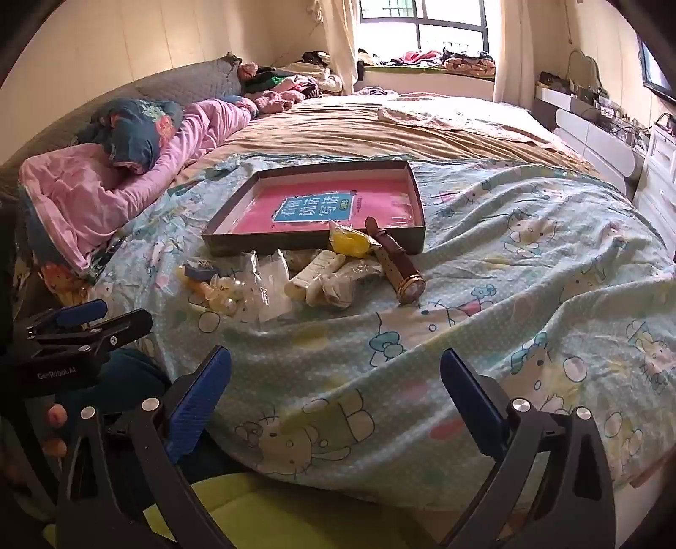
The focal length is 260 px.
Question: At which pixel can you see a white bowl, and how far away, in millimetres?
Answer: I don't see a white bowl.

Question: Is there a shallow dark box in view?
Answer: Yep.

